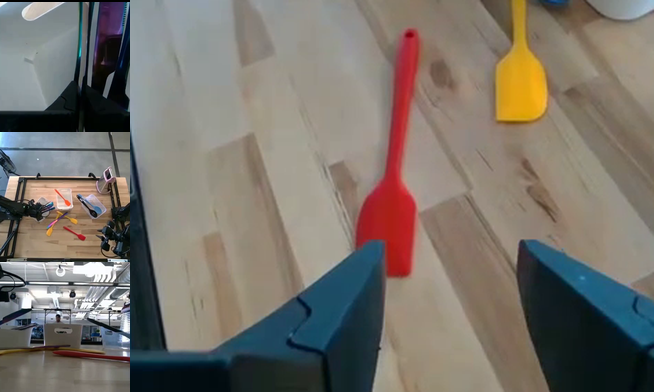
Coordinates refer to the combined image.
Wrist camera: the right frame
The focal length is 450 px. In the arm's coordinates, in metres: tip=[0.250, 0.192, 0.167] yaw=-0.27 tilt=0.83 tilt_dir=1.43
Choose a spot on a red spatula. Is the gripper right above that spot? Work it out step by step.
Red spatula: pixel (395, 165)
Going straight down, the gripper lands at: (476, 341)
Gap right in the picture: about -0.051 m
Gap up in the picture: about 0.121 m
Picture right, in the arm's axes = (cos(yaw), sin(yaw)) = (cos(-0.27), sin(-0.27)) = (0.964, -0.267)
Picture up, in the arm's axes = (-sin(yaw), cos(yaw)) = (0.267, 0.964)
Move = gap right * picture right + gap up * picture up = -0.051 * (0.964, -0.267) + 0.121 * (0.267, 0.964) = (-0.017, 0.130) m
Target = tip + move = (0.250, 0.192) + (-0.017, 0.130) = (0.233, 0.322) m
Length of the move = sqrt((-0.017)^2 + 0.130^2) = 0.131 m
Lined up (within 0.02 m)? 0.131 >= 0.02, so no
